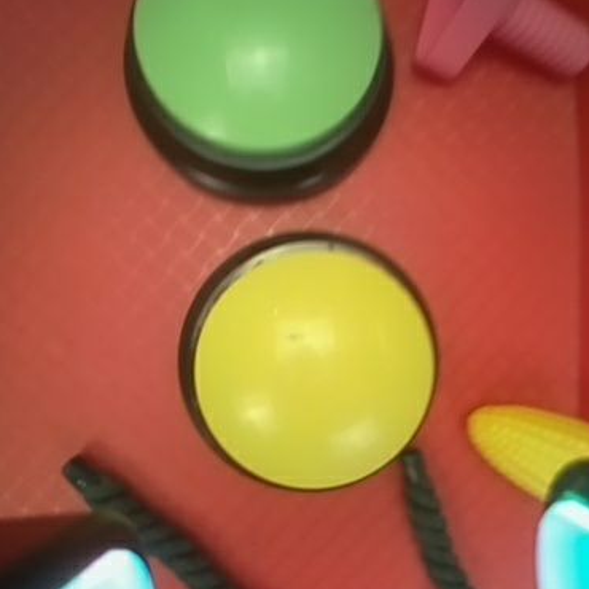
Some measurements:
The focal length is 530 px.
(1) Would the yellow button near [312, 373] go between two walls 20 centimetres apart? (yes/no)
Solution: Yes.
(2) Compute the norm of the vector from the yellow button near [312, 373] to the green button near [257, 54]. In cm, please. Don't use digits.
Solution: Nine centimetres.
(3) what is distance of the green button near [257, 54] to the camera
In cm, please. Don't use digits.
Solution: Fourteen centimetres.
